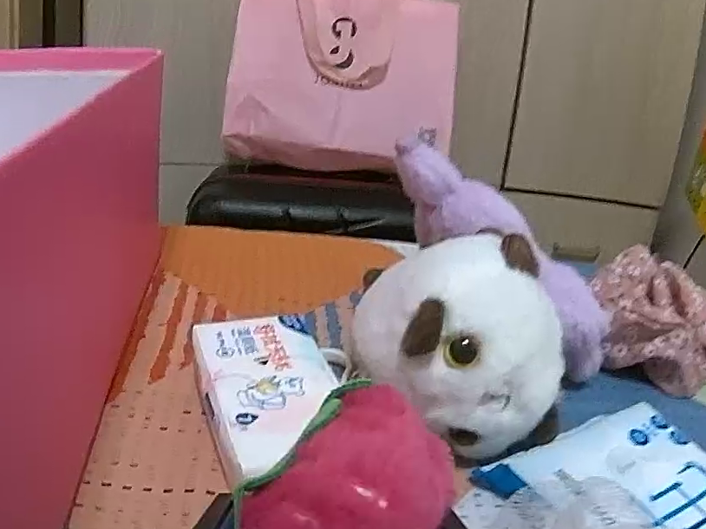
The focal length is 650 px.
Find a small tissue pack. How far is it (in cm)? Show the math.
Position in the image: (254, 384)
Edges: (205, 408), (332, 368)
Size in pixels = √((332 − 205)² + (408 − 368)²) = 133 px
Real size ≈ 4.5 cm
Depth = focal length × real size ÷ size in pixels = 650 × 4.5 ÷ 133 = 22.0 cm
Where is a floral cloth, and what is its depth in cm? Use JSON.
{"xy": [670, 326], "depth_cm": 25.6}
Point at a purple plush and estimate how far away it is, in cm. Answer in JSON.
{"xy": [453, 204], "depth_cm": 25.4}
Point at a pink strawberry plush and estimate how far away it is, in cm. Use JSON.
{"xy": [343, 516], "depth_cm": 12.5}
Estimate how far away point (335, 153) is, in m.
0.860
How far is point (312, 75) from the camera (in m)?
0.834
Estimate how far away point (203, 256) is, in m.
0.347
